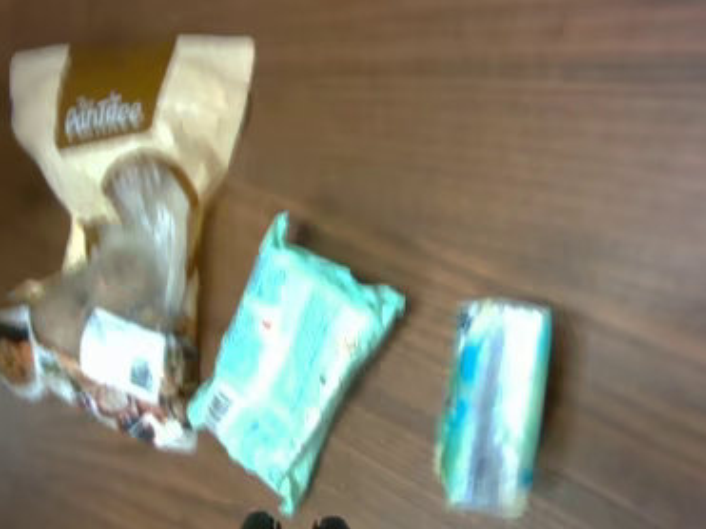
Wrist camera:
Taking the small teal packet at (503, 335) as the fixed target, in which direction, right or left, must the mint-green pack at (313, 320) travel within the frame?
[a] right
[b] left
[a] right

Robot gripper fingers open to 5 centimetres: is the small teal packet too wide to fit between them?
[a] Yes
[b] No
[b] No

